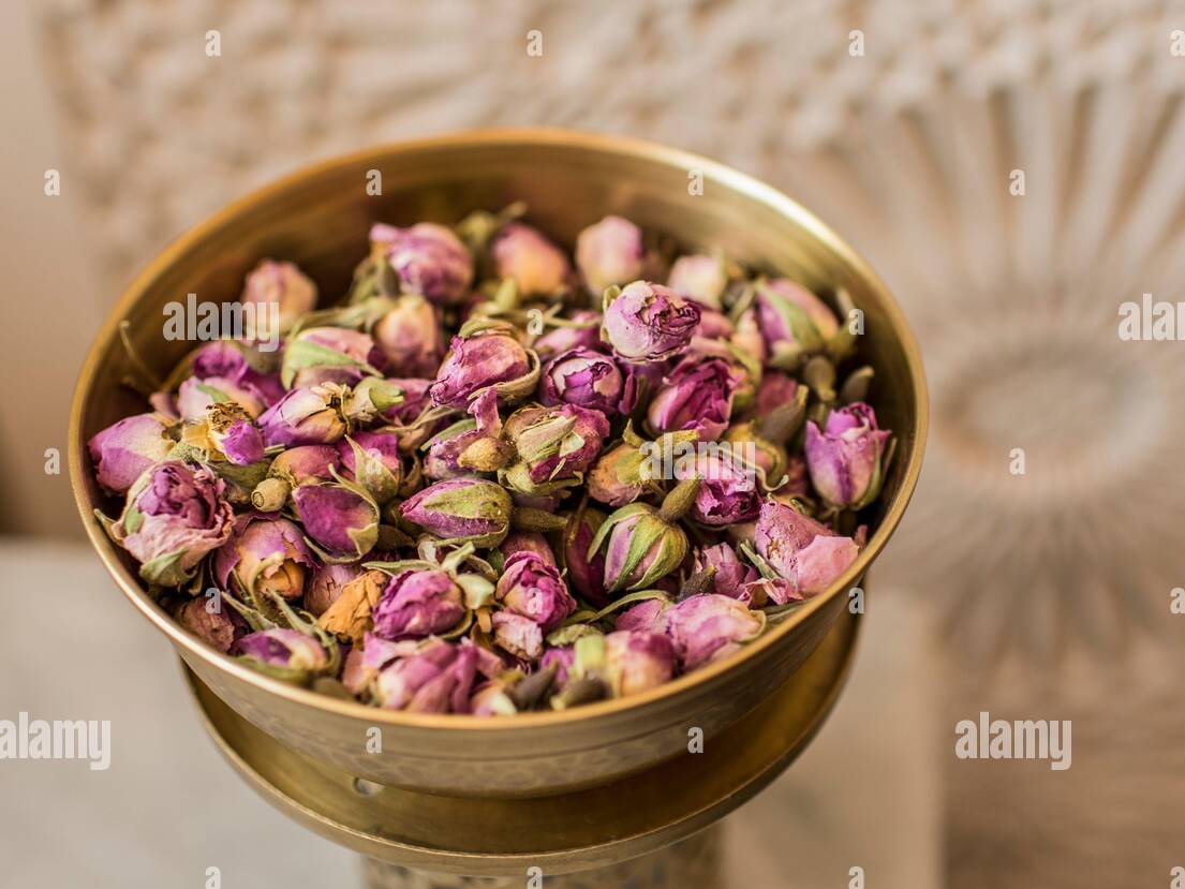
A string stretched from the dried rose bud at column 173, row 520 to the brass bowl at column 557, row 205 would measure 11 cm.
The span of the brass bowl from edge to edge is 16 cm.
The real-world length of the pile of dried rose buds comes to approximately 13 cm.
From the camera's viewpoint, the closer of the brass bowl and the pile of dried rose buds is the pile of dried rose buds.
